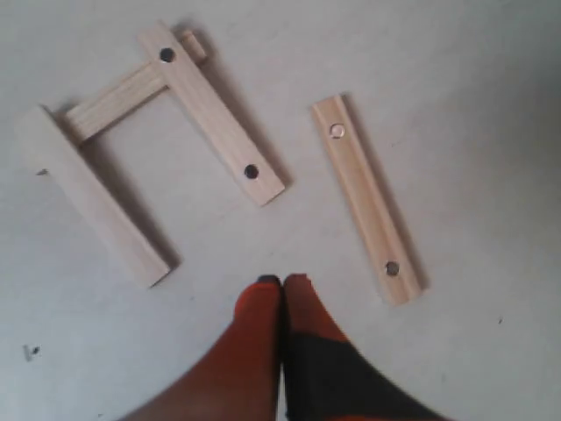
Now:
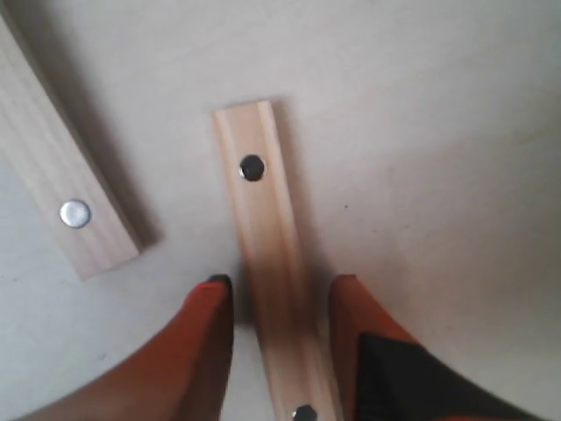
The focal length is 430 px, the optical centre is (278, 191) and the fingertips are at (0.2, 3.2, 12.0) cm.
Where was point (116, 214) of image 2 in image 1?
[270, 169]
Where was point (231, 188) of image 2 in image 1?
[327, 145]
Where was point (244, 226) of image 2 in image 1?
[338, 165]
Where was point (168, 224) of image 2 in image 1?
[297, 172]
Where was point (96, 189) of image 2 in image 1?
[259, 157]
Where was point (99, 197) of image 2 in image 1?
[261, 161]
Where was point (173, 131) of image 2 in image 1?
[291, 123]
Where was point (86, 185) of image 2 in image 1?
[254, 156]
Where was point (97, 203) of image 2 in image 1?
[261, 164]
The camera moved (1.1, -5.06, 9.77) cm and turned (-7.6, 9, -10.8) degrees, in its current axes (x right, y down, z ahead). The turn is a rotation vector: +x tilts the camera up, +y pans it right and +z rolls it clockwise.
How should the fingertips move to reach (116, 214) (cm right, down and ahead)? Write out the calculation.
In image 1: (270, 169)
Lens distortion: small
Without the rotation = (270, 169) rotated by (7.6, -9, 10.8) degrees = (211, 103)
Shift in y = 103 - 214 = -111 px
Pixels from centre = 103 - 191 = -88 px
Depth = (focal length * move down - pixels from centre * move ahead) / shift = (430 * (-5.06) - (-88) * 9.77) / (-111) = (-2175.8 - (-859.76)) / (-111) = -1316.04 / (-111) = 11.9 cm
Right of the camera = (x - centre x) * depth / focal length = (116 - 278) * 11.9 / 430 = -4.5 cm
Down from the camera = (y - centre y) * depth / focal length = (214 - 191) * 11.9 / 430 = 0.6 cm
From the fingertips = (right, down, depth) - fingertips = (-4.5, 0.6, 11.9) - (0.2, 3.2, 12.0) = (-4.7, -2.6, -0.1) cm
Would closing now pinch that exact spot? no
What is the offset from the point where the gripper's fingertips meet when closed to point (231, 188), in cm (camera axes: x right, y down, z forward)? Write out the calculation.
In image 1: (327, 145)
Lens distortion: small
Without the rotation = (327, 145) rotated by (7.6, -9, 10.8) degrees = (273, 91)
Shift in y = 91 - 188 = -97 px
Pixels from centre = 91 - 191 = -100 px
Depth = (focal length * move down - pixels from centre * move ahead) / shift = (430 * (-5.06) - (-100) * 9.77) / (-97) = (-2175.8 - (-977)) / (-97) = -1198.8 / (-97) = 12.4 cm
Right of the camera = (x - centre x) * depth / focal length = (231 - 278) * 12.4 / 430 = -1.4 cm
Down from the camera = (y - centre y) * depth / focal length = (188 - 191) * 12.4 / 430 = -0.1 cm
From the fingertips = (right, down, depth) - fingertips = (-1.4, -0.1, 12.4) - (0.2, 3.2, 12.0) = (-1.6, -3.3, 0.4) cm
Would closing now pinch that exact spot? no
